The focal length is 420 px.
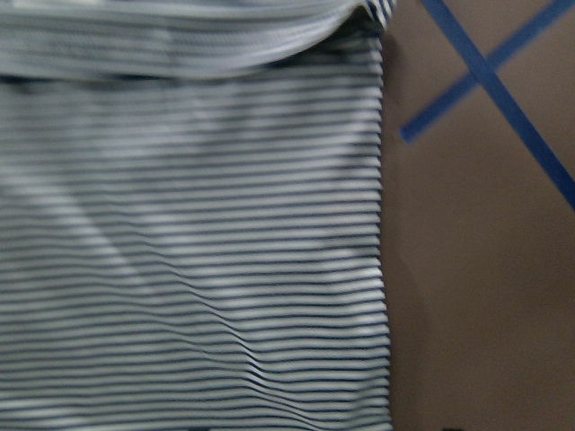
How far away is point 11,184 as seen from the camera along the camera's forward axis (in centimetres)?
26.9

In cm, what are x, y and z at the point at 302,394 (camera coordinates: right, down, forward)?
(0.9, 11.9, 27.3)

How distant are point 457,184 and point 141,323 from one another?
0.734ft

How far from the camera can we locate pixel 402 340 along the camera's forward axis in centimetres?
26.5

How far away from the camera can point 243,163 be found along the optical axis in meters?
0.263

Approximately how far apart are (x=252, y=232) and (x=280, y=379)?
0.099 m

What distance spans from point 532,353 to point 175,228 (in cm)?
24.0

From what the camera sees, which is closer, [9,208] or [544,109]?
[544,109]

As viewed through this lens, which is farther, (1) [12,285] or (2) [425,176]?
(1) [12,285]

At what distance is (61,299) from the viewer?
0.920ft

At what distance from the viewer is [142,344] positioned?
28.0cm

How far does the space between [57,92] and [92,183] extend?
62 mm

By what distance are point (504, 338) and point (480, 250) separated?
0.190ft

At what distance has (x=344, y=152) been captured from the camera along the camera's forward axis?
258mm

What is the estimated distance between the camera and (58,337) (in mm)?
283

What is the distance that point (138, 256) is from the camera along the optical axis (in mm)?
275

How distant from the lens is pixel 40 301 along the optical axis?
0.281 meters

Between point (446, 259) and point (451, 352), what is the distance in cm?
6.0

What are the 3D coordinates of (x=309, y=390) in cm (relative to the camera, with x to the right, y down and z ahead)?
(1.4, 11.5, 27.2)

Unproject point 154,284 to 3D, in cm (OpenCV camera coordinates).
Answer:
(-8.9, 4.6, 27.6)
